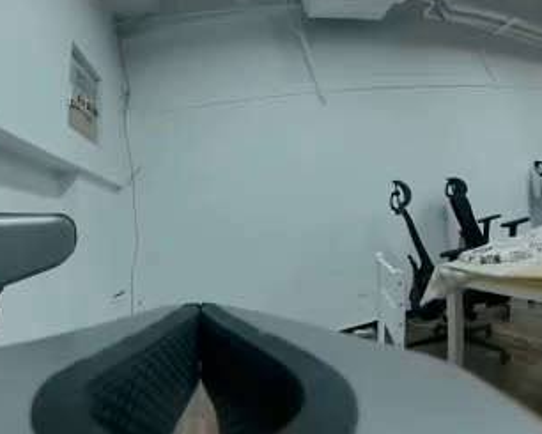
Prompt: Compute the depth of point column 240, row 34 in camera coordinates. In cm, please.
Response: Roughly 208.1 cm

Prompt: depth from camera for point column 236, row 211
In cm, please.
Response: Roughly 202.0 cm

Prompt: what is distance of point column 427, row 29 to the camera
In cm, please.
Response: Roughly 252.3 cm

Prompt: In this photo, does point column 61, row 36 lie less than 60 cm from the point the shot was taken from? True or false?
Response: False

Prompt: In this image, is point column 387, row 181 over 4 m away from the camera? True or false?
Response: False

